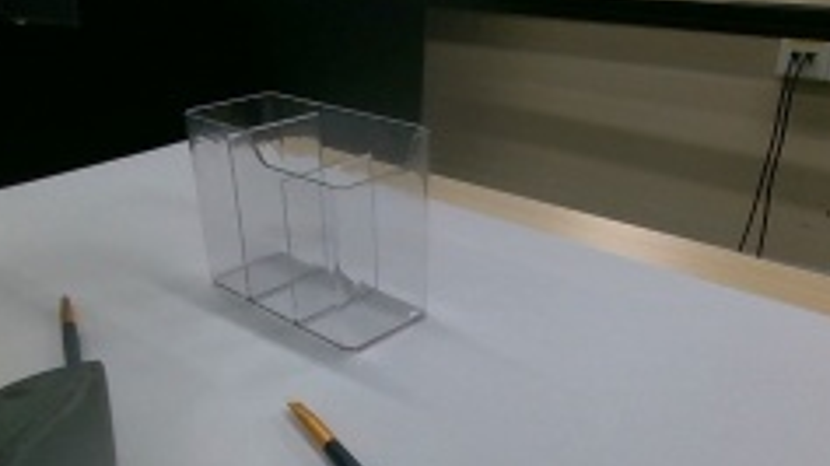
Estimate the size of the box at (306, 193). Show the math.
Physical size ≈ 12.7 cm
Opposite edges: (306, 99), (306, 327)
Apparent size = 327 − 99 = 228 px
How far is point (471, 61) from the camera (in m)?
1.703
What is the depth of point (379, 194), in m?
0.352
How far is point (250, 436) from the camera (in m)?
0.321
